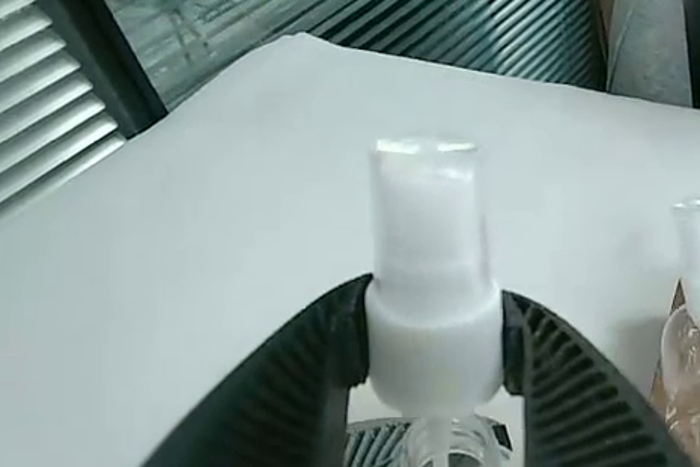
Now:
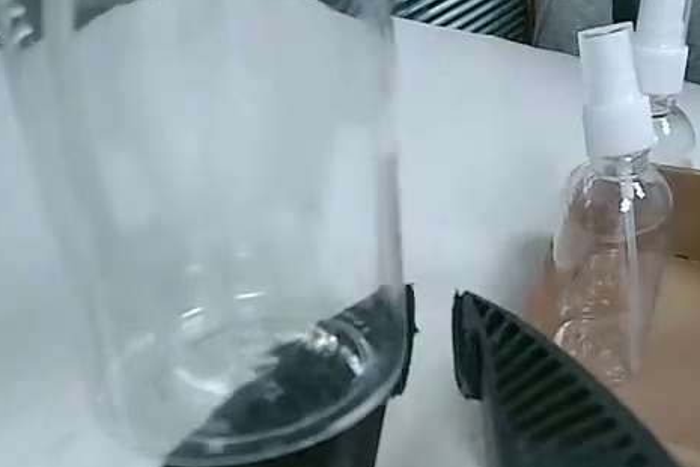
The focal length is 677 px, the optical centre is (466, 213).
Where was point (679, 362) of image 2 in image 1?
out of view
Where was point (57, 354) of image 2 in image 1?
hidden
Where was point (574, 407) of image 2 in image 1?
on the gripper
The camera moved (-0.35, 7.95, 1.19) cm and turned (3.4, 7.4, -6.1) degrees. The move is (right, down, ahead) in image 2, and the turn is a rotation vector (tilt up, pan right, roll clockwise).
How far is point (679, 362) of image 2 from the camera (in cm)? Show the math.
Same point in image 1: out of view, so can't triangulate
Depth ≈ 32.1 cm
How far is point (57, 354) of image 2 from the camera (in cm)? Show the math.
Same point in image 1: hidden, so can't triangulate
Depth ≈ 34.1 cm
